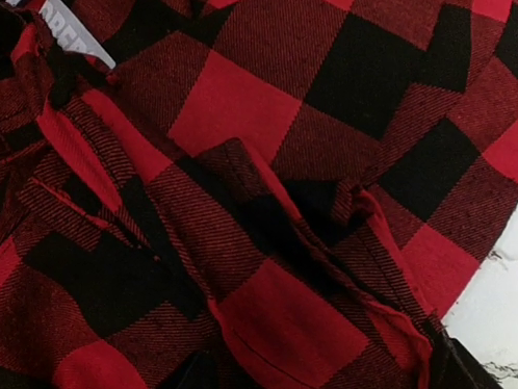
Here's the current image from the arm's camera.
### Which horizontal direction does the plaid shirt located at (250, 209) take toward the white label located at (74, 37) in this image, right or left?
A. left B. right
A

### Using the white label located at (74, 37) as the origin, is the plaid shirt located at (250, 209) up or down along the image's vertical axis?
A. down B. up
A

